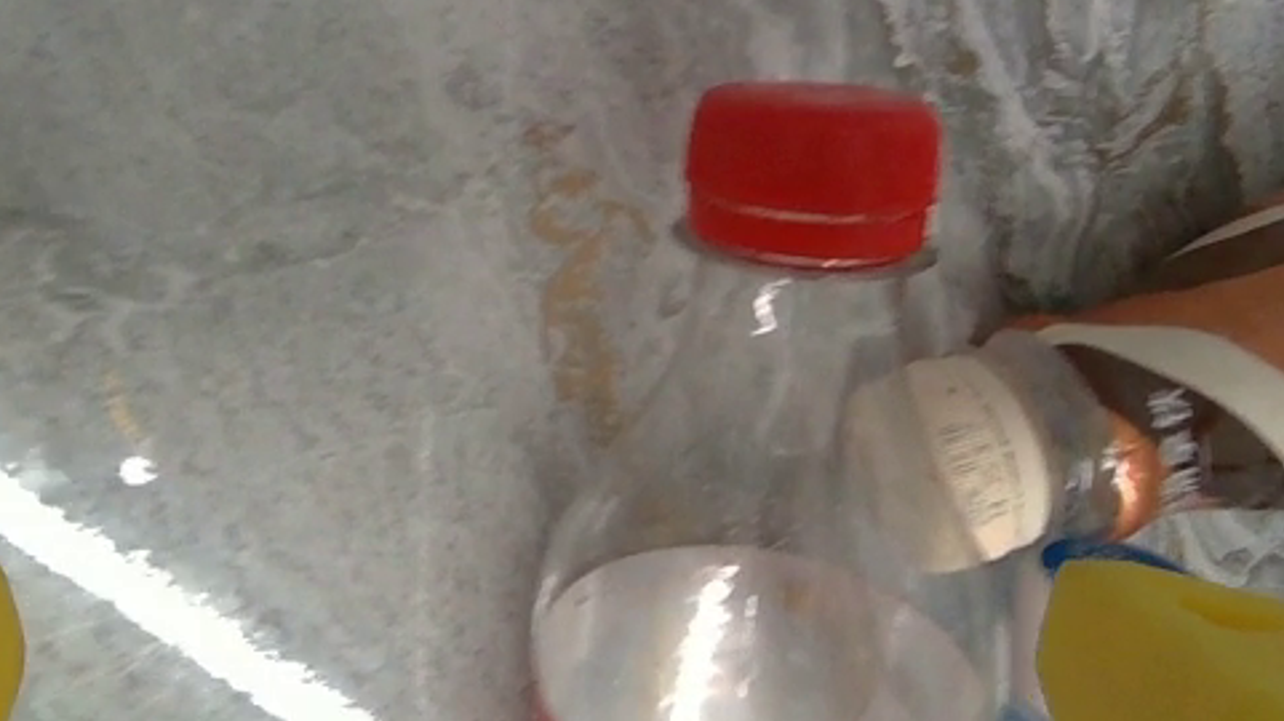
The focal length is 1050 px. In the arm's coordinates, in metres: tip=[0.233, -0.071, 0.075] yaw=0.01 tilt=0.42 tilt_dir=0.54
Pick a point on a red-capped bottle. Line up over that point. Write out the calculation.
Red-capped bottle: pixel (770, 684)
Where the gripper would land: (366, 374)
Error right in the picture ≈ 0.038 m
Error up in the picture ≈ -0.028 m
Picture right, in the arm's axes = (cos(yaw), sin(yaw)) = (cos(0.01), sin(0.01)) = (1.000, 0.010)
Picture up, in the arm's axes = (-sin(yaw), cos(yaw)) = (-0.010, 1.000)
Move = error right * picture right + error up * picture up = 0.038 * (1.000, 0.010) + (-0.028) * (-0.010, 1.000) = (0.038, -0.028) m
Goal = tip + move = (0.233, -0.071) + (0.038, -0.028) = (0.271, -0.099) m
Length of the move = sqrt(0.038^2 + (-0.028)^2) = 0.047 m
Lined up before moving (within 0.02 m)? 0.047 >= 0.02, so no
